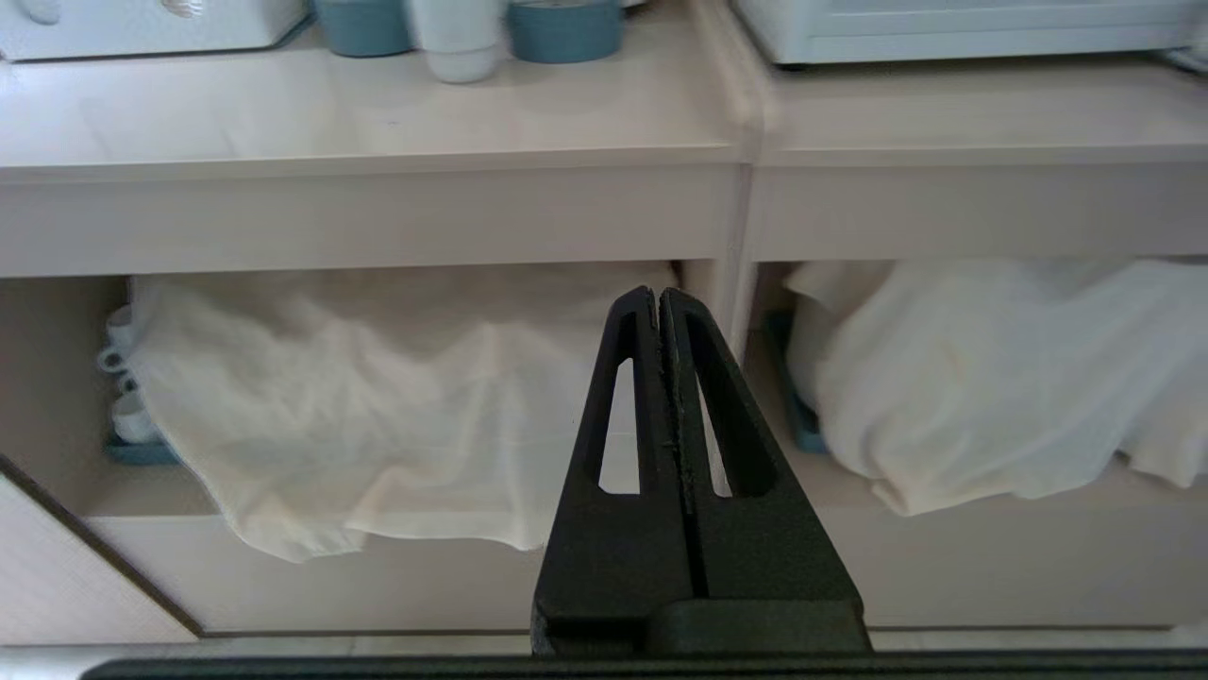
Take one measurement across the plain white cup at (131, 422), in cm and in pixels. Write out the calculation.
Physical size ~ 7.0 cm
Edge pixels: (118, 398), (144, 443)
Size in the image = sqrt((144 - 118)**2 + (443 - 398)**2) = 52 px
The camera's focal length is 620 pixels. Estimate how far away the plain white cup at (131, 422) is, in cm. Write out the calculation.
Depth = focal length * physical size / size in the image = 620 * 7.0 / 52 = 83.5 cm
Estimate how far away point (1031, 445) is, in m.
0.752
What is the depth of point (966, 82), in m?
0.518
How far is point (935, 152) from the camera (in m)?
0.440
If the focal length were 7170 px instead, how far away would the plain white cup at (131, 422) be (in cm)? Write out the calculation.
Depth = focal length * physical size / size in the image = 7170 * 7.0 / 52 = 965.2 cm
